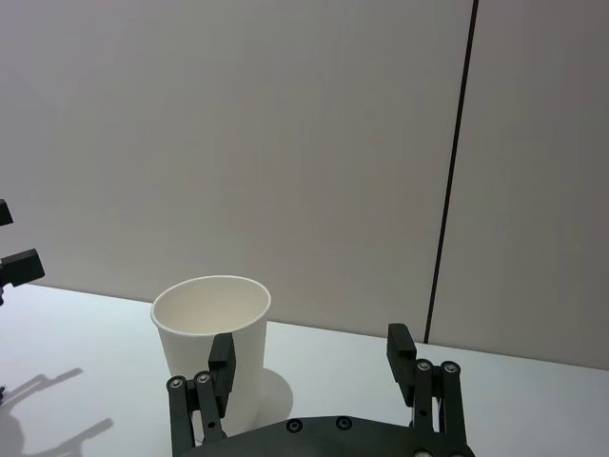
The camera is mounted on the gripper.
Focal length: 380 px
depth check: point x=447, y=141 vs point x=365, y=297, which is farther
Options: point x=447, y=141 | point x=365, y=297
point x=365, y=297

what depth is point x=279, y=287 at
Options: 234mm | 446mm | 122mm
446mm

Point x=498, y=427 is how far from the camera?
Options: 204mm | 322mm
322mm

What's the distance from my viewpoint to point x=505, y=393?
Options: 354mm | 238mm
354mm

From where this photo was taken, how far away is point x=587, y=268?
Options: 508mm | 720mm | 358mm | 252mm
358mm

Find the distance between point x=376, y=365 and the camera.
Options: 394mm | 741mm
394mm

